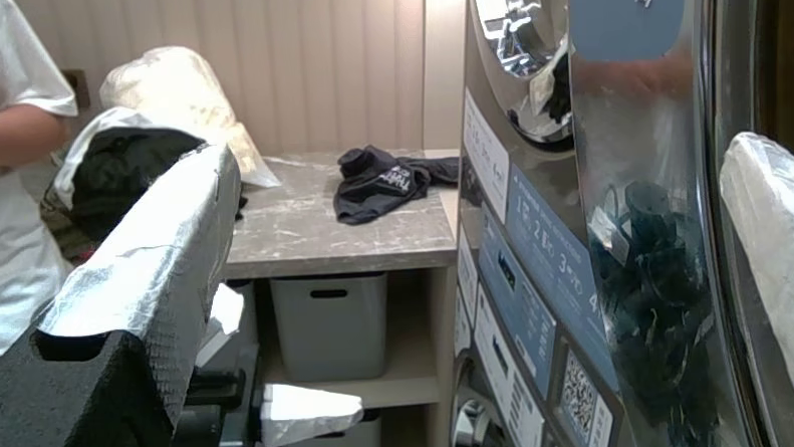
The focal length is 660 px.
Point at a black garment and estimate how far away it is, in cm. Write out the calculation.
Position in the image: (133, 153)
Opposite edges: (69, 216), (159, 129)
Apparent span = sqrt((159 - 69)**2 + (216 - 129)**2) = 125 px
Real span ~ 21.6 cm
Distance from the camera = focal length * real span / apparent span = 660 * 21.6 / 125 = 114.0 cm
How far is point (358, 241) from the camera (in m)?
1.277
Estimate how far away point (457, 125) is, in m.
1.521
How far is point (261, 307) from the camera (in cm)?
143.4
